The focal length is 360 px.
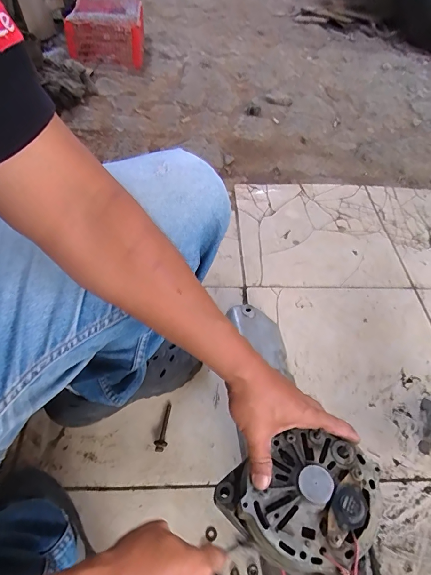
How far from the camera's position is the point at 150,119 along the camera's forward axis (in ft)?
4.07

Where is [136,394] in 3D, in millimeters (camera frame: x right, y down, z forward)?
(-137, 186, 633)

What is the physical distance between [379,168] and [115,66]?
1.11 meters

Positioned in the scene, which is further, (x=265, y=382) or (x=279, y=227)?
(x=279, y=227)

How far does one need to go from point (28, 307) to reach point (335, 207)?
0.93 metres

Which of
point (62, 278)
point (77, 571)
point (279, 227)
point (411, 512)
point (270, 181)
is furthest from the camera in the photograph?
point (270, 181)

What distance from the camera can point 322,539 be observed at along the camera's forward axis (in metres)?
0.35

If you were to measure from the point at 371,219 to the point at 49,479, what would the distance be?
96.7 cm

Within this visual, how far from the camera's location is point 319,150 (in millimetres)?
1217

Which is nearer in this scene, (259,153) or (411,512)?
(411,512)

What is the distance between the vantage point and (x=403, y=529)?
21.97 inches

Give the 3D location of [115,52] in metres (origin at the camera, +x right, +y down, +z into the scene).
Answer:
(-0.420, -0.982, 1.518)

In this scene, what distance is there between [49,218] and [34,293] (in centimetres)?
9.6

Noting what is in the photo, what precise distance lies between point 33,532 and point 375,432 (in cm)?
55.2

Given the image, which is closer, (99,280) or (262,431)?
(99,280)

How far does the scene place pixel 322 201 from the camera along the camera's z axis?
3.473ft

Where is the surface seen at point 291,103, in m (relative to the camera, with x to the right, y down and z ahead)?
(0.296, -0.714, 1.407)

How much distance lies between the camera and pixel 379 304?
0.83m

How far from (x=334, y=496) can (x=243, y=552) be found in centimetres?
25.5

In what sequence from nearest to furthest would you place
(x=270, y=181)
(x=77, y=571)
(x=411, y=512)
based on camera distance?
(x=77, y=571) → (x=411, y=512) → (x=270, y=181)

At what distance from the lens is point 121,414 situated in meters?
0.64

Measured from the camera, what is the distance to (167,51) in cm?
161.7

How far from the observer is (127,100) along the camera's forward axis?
127.7 cm
